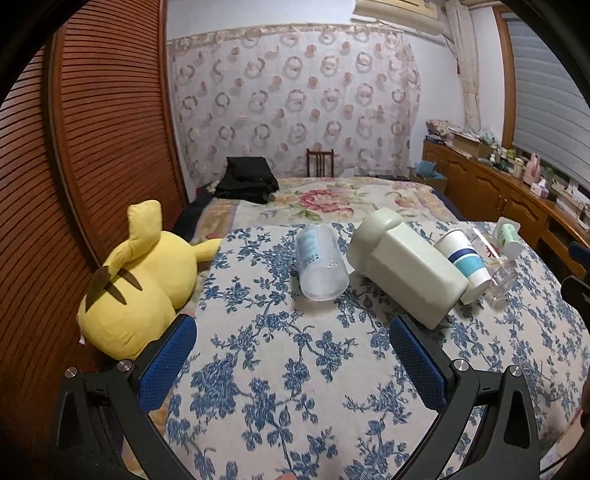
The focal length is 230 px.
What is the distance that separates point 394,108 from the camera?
68.48 inches

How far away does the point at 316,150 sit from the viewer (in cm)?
204.9

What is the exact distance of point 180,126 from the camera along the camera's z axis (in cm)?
188.2

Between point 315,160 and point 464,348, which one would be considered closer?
point 464,348

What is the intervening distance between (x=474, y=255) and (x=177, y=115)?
2521 millimetres

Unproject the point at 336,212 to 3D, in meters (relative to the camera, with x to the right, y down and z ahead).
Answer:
(0.203, -0.168, 1.059)

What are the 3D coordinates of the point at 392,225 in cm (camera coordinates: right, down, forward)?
(11.5, -2.6, 24.8)

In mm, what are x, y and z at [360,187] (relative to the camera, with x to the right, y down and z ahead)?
(406, -372, 1325)

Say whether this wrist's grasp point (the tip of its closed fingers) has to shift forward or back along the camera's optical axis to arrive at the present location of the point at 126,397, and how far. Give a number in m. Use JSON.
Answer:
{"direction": "back", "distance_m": 0.086}

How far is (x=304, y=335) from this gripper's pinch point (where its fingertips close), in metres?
0.126

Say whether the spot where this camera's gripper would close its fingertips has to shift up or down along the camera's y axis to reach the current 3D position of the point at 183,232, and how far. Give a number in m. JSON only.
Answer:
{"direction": "up", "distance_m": 0.100}

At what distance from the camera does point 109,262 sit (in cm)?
40.8

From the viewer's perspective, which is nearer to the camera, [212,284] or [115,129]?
[212,284]

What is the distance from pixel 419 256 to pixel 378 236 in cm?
5.3

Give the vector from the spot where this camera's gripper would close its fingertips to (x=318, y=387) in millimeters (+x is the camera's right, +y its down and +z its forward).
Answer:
(24, 100, 59)

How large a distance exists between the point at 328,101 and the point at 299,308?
208.4cm

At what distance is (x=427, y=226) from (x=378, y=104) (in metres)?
1.944

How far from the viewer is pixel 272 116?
186.8 cm

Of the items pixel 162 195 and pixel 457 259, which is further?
pixel 162 195

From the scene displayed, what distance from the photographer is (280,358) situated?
21.8 centimetres

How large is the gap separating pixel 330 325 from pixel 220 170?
2.273 m

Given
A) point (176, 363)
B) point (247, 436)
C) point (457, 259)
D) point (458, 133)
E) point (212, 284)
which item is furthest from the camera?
point (458, 133)

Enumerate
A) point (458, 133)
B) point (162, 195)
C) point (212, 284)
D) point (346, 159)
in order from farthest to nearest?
point (346, 159) → point (458, 133) → point (162, 195) → point (212, 284)

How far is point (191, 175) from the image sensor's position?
219.4 cm

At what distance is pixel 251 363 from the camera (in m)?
0.213

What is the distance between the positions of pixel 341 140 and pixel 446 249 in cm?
202.2

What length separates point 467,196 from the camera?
142.3 centimetres
